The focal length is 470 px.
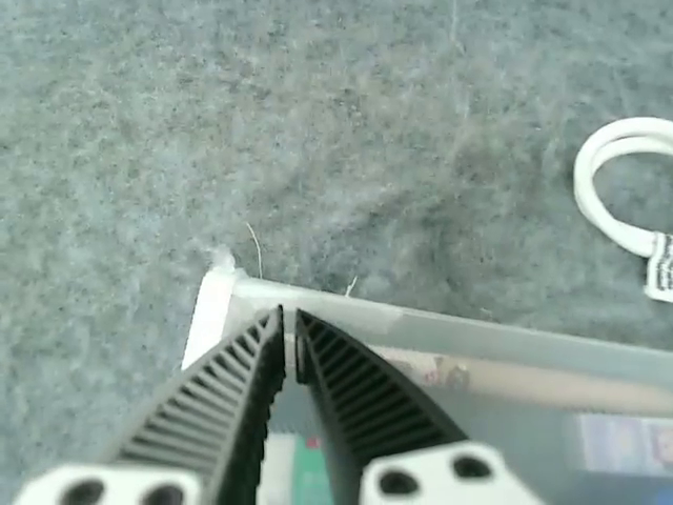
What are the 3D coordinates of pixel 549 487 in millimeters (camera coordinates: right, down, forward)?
(61, 66, 136)

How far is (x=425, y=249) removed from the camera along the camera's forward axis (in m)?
0.18

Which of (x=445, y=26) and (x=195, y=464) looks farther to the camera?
(x=445, y=26)

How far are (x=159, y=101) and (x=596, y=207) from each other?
190 mm

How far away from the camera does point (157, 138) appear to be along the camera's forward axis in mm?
207

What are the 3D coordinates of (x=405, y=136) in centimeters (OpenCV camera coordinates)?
(2.9, -5.1, 20.3)

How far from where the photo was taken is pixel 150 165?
0.20m

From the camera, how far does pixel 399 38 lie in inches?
9.04

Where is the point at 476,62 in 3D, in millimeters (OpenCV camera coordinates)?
(65, -90, 222)

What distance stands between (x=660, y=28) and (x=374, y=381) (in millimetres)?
237

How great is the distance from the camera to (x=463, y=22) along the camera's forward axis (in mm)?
234

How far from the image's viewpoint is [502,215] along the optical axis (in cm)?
18.6

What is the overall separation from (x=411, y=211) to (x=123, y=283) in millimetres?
113

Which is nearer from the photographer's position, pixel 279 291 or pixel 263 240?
pixel 279 291

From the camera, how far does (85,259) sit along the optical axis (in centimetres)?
18.2

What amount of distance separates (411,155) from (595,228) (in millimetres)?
77

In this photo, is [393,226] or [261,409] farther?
[393,226]

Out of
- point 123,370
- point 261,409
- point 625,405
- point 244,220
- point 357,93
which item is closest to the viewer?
point 261,409

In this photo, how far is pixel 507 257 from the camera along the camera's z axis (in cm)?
17.9

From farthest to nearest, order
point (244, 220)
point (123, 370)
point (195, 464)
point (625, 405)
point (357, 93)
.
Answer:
point (357, 93)
point (244, 220)
point (123, 370)
point (625, 405)
point (195, 464)

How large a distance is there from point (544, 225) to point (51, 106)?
220 millimetres

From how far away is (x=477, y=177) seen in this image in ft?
0.63

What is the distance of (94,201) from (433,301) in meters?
0.14
